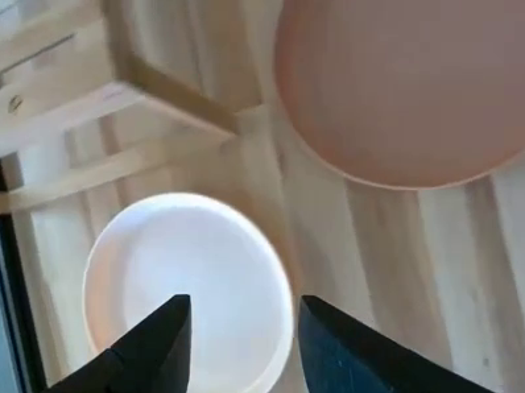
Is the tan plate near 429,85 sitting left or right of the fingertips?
It's right for the tan plate near 429,85.
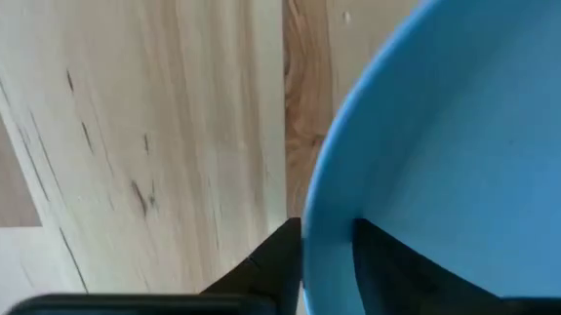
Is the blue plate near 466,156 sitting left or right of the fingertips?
It's right for the blue plate near 466,156.
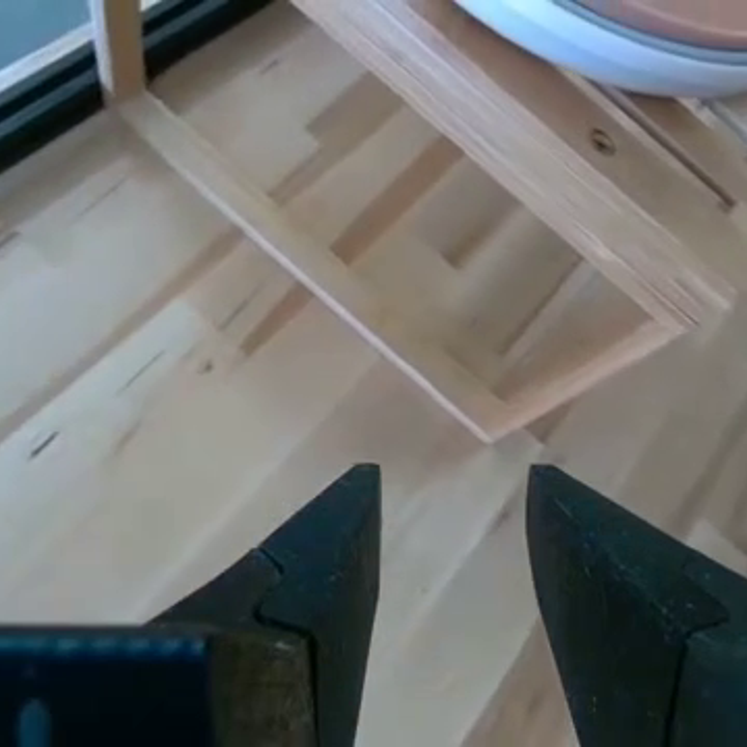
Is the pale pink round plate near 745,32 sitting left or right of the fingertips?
It's right for the pale pink round plate near 745,32.
